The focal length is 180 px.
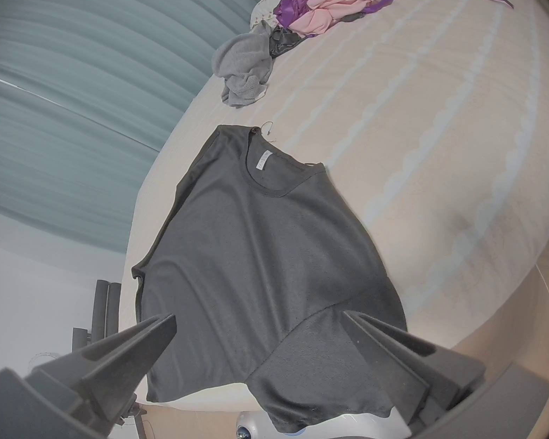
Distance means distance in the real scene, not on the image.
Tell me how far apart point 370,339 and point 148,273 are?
23.82 inches

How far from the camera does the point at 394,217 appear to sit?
141 mm

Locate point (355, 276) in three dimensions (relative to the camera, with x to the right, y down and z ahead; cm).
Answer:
(6.7, 4.5, 13.9)

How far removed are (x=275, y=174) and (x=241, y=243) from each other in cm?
10.4

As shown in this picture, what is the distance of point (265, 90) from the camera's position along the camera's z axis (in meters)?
0.357

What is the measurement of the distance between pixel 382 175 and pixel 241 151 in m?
0.237

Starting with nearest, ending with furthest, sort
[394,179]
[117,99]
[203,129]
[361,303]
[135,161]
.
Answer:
[361,303], [394,179], [203,129], [117,99], [135,161]

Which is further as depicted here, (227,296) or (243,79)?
(243,79)

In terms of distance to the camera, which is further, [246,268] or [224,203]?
[224,203]

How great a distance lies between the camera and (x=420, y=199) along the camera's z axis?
130 millimetres

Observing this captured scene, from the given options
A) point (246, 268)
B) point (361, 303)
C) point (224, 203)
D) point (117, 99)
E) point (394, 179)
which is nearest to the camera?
point (361, 303)

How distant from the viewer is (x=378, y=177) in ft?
0.526

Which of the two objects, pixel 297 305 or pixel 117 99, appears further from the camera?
pixel 117 99

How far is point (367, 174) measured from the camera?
168 mm

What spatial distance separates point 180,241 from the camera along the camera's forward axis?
0.368 meters

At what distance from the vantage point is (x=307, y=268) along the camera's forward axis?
0.170 m

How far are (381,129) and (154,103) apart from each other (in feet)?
5.489

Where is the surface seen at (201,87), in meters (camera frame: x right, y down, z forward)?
(-0.572, -1.085, 1.221)

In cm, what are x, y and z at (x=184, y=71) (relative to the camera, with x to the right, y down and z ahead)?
(-66.7, -116.7, 107.3)

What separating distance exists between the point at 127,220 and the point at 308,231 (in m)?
2.353

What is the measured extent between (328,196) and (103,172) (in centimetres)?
204.9

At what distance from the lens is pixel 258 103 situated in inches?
14.13

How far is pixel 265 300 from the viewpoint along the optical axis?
185 millimetres
